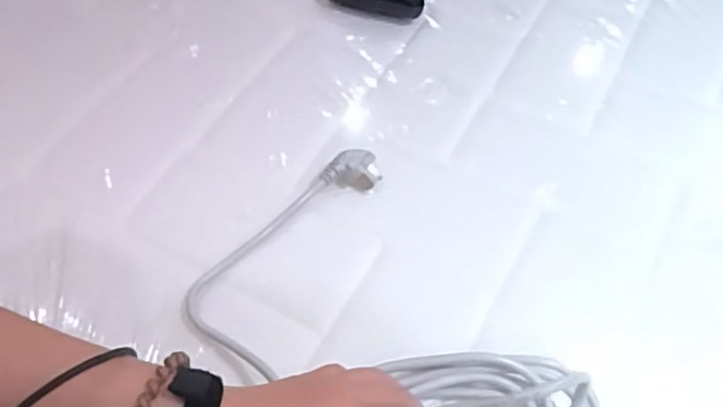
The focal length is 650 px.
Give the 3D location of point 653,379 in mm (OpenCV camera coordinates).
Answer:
(238, 146, 553)

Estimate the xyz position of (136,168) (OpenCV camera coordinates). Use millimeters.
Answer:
(-211, -32, 589)

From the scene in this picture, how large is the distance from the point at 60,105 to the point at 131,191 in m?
0.140

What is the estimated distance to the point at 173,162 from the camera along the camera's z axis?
0.601 m

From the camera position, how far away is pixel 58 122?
2.019 ft

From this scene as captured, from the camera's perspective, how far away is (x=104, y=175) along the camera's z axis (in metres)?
0.574

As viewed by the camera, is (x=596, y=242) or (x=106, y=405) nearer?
(x=106, y=405)

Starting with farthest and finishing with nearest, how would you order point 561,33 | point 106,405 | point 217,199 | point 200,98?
point 561,33, point 200,98, point 217,199, point 106,405

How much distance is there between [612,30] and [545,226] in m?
0.305

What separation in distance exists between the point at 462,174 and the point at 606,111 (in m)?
0.186

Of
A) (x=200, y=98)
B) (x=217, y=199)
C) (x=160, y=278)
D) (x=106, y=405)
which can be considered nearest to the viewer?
(x=106, y=405)

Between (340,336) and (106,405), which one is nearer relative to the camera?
(106,405)

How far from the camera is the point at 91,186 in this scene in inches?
22.36

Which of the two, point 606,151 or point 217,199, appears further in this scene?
point 606,151

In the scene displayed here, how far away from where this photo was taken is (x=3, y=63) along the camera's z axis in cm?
65.4

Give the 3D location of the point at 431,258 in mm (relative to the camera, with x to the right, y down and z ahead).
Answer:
(62, 50, 590)

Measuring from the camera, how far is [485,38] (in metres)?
0.747

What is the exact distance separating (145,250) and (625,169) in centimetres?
46.8

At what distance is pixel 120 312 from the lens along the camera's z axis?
1.682 ft

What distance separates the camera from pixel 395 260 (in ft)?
1.907

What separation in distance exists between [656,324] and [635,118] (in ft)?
0.771

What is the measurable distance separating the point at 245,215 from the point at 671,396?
38.7cm

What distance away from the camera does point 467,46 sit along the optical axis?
2.416 feet
